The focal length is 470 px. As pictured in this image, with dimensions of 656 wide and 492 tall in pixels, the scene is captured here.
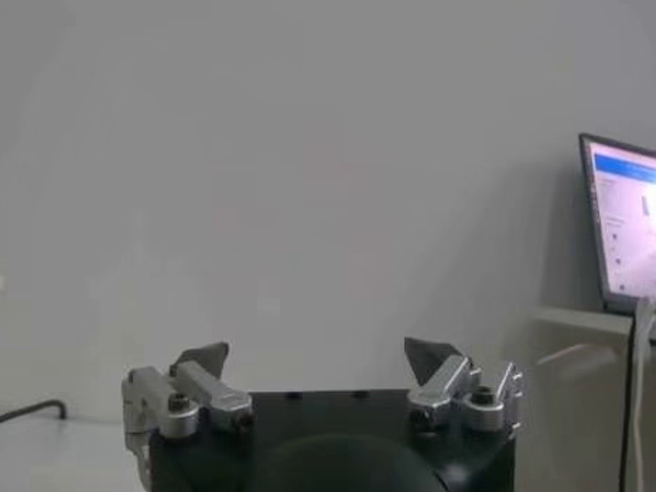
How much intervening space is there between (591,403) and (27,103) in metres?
0.831

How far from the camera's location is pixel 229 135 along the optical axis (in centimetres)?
60.5

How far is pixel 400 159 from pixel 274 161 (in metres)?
0.184

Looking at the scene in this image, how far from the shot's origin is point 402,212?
67.6 centimetres

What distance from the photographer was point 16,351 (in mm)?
535

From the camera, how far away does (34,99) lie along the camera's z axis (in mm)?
534

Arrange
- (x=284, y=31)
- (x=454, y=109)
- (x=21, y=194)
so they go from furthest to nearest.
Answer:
(x=454, y=109) → (x=284, y=31) → (x=21, y=194)

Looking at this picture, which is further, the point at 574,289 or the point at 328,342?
the point at 574,289

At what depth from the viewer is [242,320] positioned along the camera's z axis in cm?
61.0

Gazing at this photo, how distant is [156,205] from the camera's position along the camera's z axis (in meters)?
0.579

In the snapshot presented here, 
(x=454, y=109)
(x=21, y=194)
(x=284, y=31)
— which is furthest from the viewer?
(x=454, y=109)

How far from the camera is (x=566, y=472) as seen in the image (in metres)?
0.719

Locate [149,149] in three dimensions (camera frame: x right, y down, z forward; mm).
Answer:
(-225, -122, 576)

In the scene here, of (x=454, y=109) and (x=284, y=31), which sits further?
(x=454, y=109)

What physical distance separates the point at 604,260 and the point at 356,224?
0.344 metres

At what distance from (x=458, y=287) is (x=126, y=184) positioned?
1.586ft

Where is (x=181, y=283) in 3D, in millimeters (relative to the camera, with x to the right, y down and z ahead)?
(-188, 48, 589)

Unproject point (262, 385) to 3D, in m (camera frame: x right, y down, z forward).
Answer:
(-0.088, 0.186, 0.616)

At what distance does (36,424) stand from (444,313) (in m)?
0.541

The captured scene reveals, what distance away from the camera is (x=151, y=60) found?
0.572m

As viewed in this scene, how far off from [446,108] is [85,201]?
0.513 meters

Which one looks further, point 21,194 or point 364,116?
point 364,116

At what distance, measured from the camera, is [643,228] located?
0.697m
